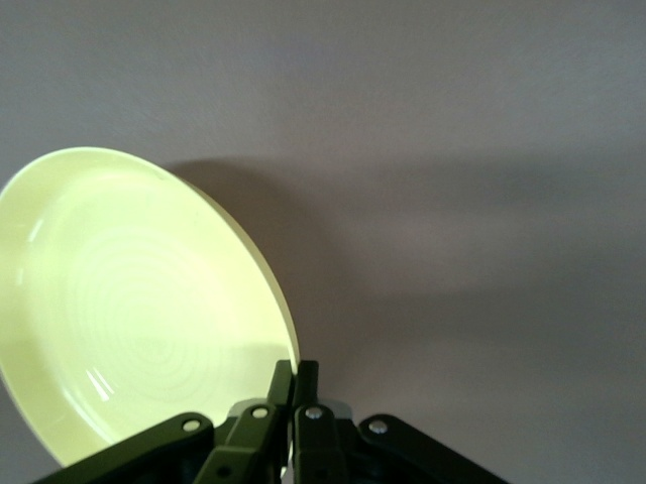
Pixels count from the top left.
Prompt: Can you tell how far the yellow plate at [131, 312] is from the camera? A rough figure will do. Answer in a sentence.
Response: I'd estimate 0.20 metres.

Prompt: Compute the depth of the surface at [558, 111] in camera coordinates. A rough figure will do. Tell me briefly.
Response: Approximately 0.21 metres.

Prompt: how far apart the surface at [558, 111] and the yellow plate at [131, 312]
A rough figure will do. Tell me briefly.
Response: Around 0.26 metres.

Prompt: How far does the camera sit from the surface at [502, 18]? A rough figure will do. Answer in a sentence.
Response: That's 0.20 metres.

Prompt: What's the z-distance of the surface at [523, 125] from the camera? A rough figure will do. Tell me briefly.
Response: Approximately 0.22 metres.

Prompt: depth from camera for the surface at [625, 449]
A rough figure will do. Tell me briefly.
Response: Roughly 0.26 metres.

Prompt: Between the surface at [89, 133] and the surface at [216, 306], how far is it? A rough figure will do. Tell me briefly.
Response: About 0.13 metres apart.

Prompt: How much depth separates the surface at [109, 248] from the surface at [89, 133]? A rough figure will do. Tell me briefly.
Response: by 0.03 metres

